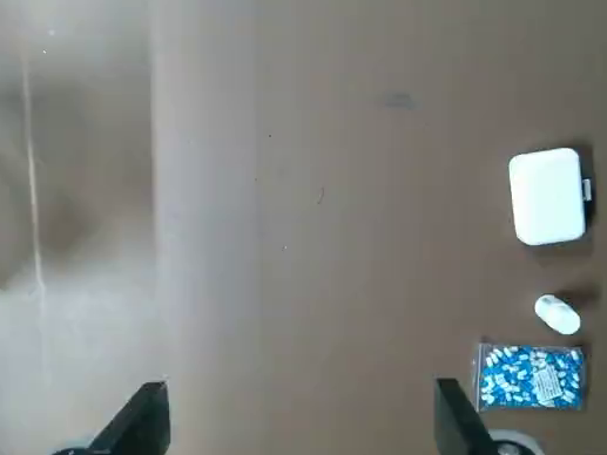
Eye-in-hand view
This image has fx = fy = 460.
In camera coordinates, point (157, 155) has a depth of 58.1 cm.
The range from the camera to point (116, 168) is 58.9 cm.
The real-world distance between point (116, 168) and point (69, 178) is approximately 6.5 cm.
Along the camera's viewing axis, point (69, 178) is 59.8 cm out.
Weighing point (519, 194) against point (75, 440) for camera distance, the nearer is point (519, 194).
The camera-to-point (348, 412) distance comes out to 60.4 cm.
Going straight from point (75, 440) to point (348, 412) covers 38.5 cm.
